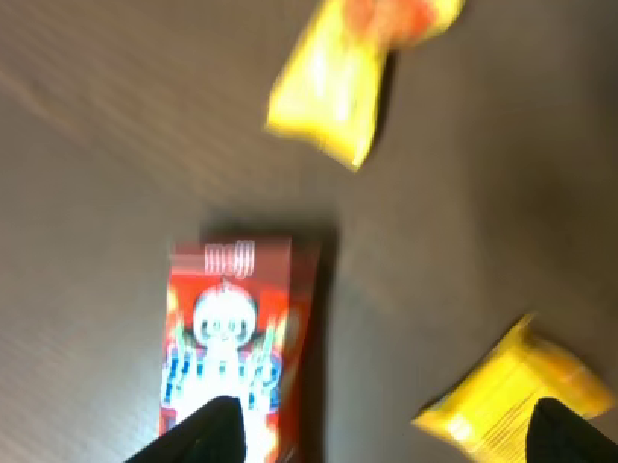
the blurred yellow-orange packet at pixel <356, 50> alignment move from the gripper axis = left: 1 cm, up: 5 cm
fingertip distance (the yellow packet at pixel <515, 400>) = 18 cm
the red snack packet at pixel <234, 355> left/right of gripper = left
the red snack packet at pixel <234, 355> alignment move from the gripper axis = left: 7 cm, down: 8 cm
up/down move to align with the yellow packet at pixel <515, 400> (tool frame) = down: 11 cm
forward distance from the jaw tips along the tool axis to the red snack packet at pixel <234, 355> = 12 cm
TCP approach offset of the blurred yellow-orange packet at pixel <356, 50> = 21 cm
